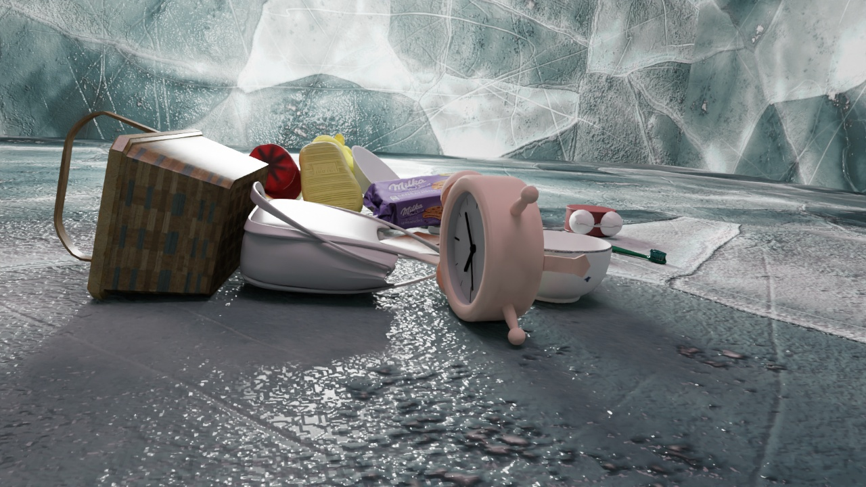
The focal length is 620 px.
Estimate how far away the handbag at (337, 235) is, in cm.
67.1
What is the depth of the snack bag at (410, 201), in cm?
98.6
